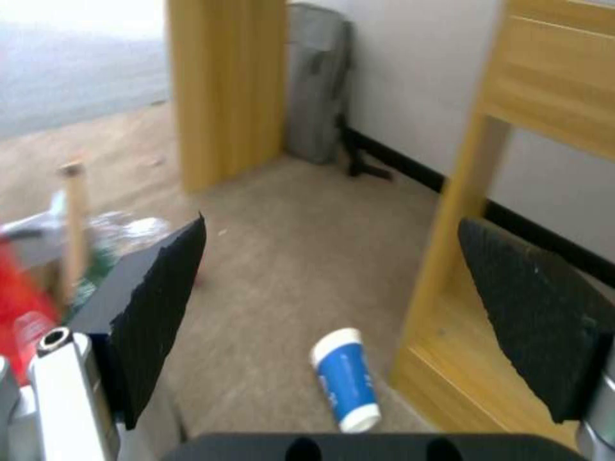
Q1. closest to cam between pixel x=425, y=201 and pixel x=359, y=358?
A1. pixel x=359, y=358

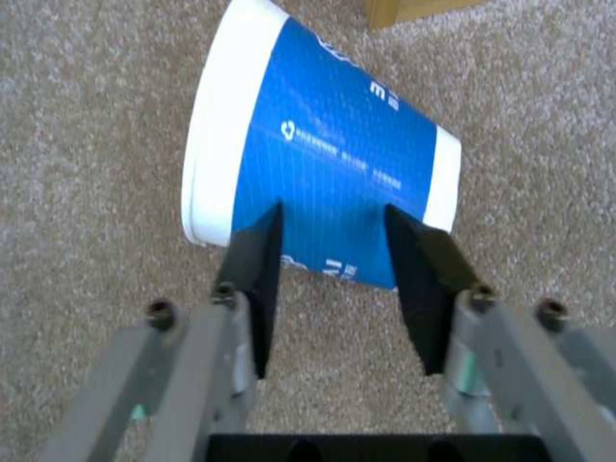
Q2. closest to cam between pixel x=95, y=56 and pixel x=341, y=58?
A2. pixel x=341, y=58

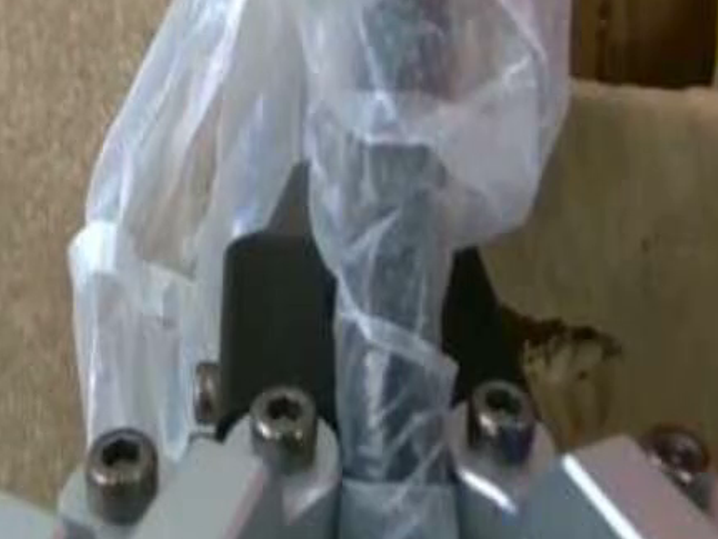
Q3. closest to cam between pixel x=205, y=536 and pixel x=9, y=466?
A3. pixel x=205, y=536

